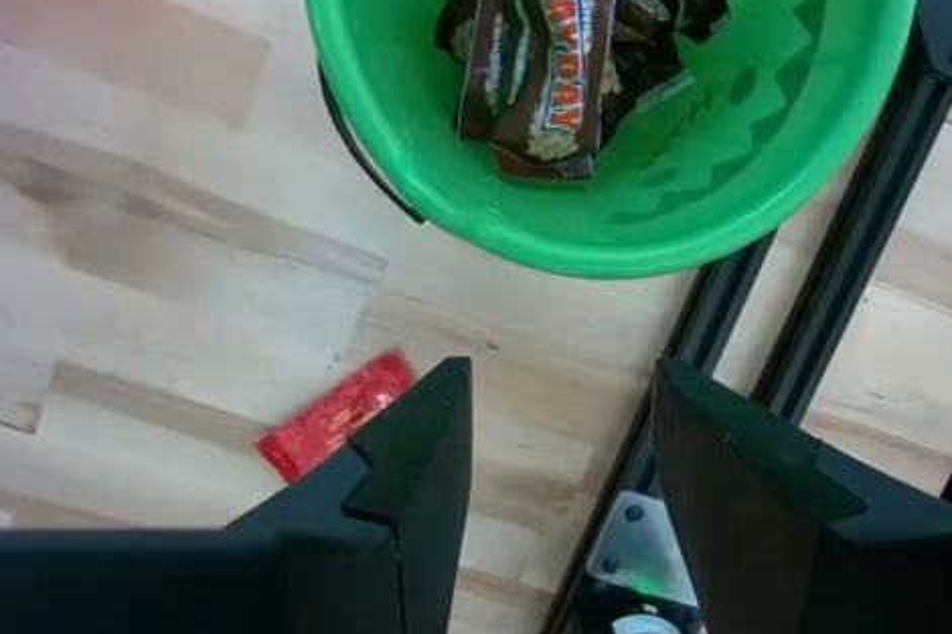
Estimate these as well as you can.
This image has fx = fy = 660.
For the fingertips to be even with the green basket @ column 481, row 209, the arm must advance 8.5 cm.
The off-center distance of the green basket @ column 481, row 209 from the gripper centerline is 2.0 cm to the left.
